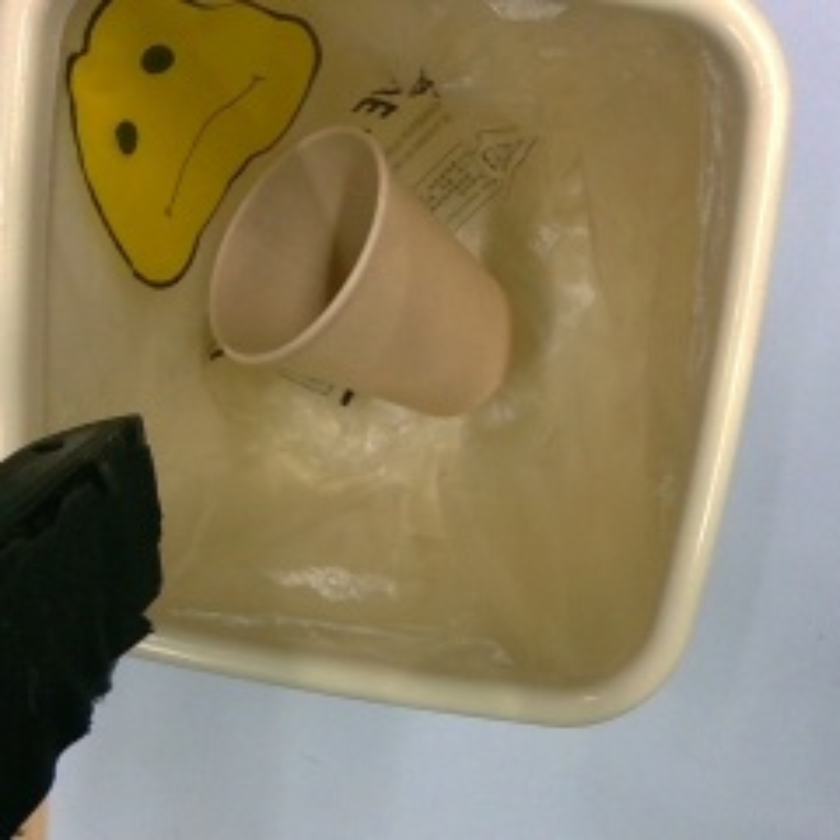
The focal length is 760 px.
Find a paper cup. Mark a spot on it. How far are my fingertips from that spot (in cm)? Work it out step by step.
Where the fingertips would meet: at (527, 463), depth: about 11.2 cm
Paper cup: at (362, 281), depth: about 19.7 cm
Ahead = object depth - fingertip depth = 19.7 - 11.2 = 8.5 cm
Right of the fingertips: about -3.5 cm
Down from the fingertips: about -4.2 cm
Distance = sqrt(ahead^2 + right^2 + down^2) = sqrt(8.5^2 + (-3.5)^2 + (-4.2)^2) = 10.1 cm
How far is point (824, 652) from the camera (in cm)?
30.5
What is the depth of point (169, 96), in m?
0.189
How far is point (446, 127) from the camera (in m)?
0.239
